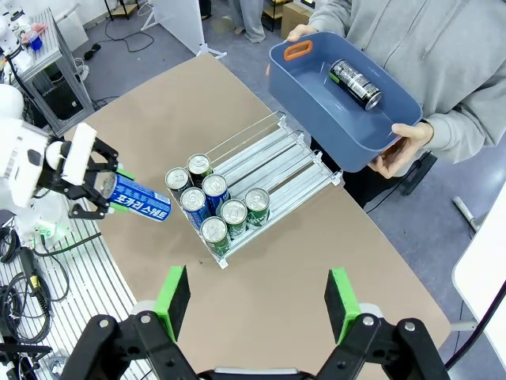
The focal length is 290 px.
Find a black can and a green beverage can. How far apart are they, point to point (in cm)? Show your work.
Black can: pixel (364, 93), depth ~ 51.5 cm
Green beverage can: pixel (234, 211), depth ~ 55.5 cm
Gap across the image ~ 35.2 cm
Depth gap = 55.5 - 51.5 = 4.0 cm
Total distance = sqrt(gap across the image**2 + depth gap**2) = sqrt(35.2**2 + 4.0**2) = 35.4 cm
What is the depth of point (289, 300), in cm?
62.2
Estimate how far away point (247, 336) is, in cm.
59.0
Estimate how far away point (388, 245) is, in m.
0.67
